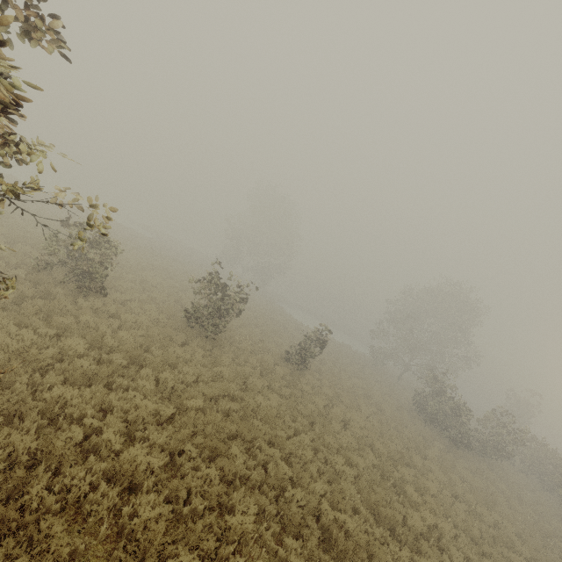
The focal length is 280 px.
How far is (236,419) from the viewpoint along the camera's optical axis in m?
9.04

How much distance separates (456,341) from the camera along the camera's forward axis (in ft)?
102

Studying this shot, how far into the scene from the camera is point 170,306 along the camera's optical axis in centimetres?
1531

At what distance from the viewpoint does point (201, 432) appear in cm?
774

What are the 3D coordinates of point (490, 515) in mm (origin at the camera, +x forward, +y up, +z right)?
(12234, -10227, 9118)

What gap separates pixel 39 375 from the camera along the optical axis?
259 inches

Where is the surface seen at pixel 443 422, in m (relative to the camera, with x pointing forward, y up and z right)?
(21.62, -10.91, 12.47)

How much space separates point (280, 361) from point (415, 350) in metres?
24.5

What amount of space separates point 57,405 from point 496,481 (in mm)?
23258

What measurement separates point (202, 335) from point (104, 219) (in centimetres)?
1215

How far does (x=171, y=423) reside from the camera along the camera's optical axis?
7.65m

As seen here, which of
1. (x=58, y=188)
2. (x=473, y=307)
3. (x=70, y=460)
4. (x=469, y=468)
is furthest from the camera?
(x=473, y=307)

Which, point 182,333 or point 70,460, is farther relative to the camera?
point 182,333

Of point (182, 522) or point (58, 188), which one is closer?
point (58, 188)

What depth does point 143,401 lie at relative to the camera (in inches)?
287

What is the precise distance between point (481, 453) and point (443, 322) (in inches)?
630

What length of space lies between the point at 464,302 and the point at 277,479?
107ft

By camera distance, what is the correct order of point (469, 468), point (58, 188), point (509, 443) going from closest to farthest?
1. point (58, 188)
2. point (469, 468)
3. point (509, 443)

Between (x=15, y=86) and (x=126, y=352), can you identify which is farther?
(x=126, y=352)

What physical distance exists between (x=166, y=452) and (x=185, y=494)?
43.7 inches

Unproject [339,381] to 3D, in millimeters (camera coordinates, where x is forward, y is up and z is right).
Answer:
(20703, -7408, 4302)

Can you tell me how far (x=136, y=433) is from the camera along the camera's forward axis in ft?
21.7

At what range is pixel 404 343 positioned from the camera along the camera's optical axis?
1355 inches
